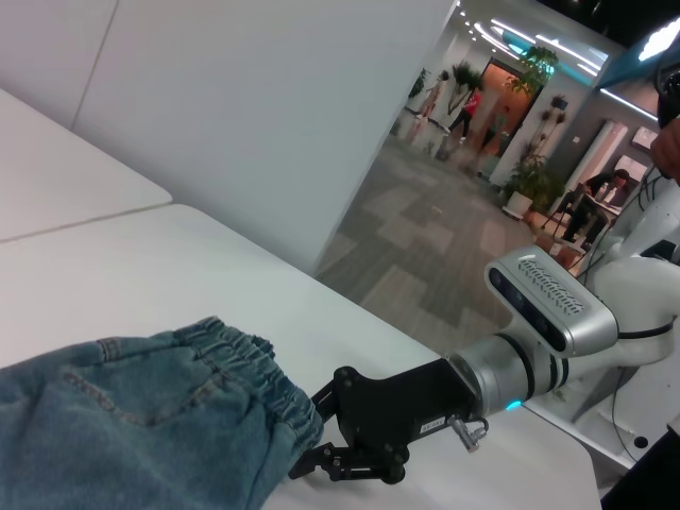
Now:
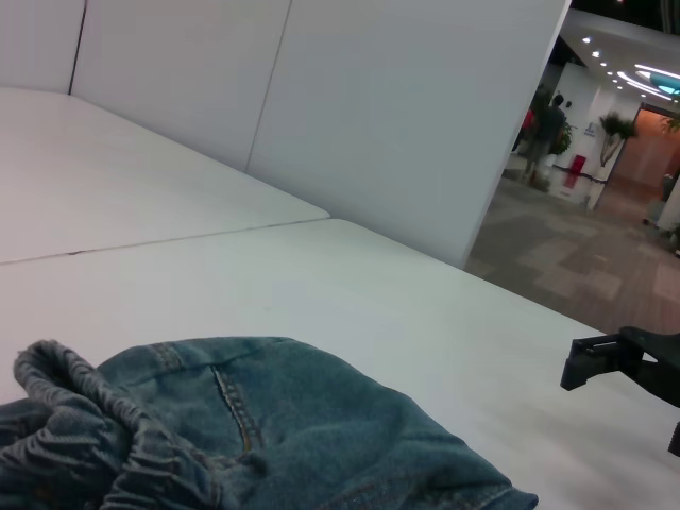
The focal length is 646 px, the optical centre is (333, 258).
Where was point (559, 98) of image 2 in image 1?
hidden
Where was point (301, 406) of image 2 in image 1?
out of view
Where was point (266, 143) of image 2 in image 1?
[99, 99]
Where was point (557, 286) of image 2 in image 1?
[397, 235]
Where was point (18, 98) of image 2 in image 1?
out of view
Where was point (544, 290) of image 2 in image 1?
[385, 239]
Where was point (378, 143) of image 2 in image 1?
[235, 122]
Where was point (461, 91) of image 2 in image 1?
[332, 81]
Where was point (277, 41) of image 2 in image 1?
out of view
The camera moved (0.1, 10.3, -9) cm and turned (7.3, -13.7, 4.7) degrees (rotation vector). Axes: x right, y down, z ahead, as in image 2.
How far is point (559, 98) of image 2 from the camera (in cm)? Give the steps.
Match in image 1: hidden, so can't triangulate
Depth by eye ~ 503.7 cm
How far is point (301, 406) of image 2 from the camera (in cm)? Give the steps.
Match in image 1: out of view, so can't triangulate
Depth by eye ~ 37.9 cm
